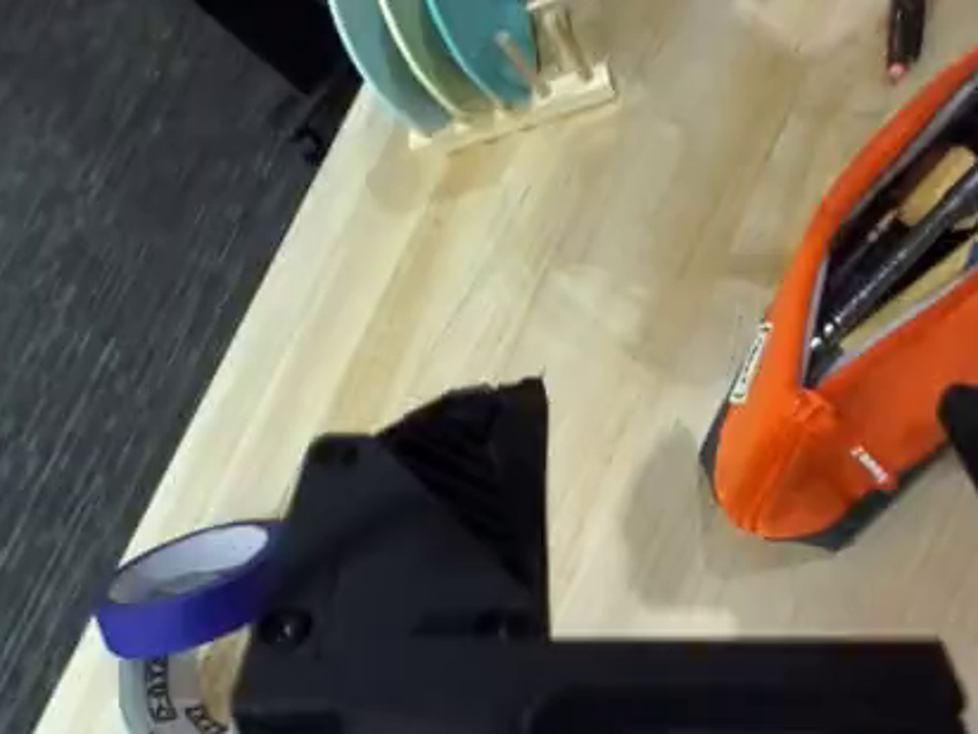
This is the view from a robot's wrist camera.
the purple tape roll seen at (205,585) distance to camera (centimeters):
40.7
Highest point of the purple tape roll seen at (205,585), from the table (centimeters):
9.1
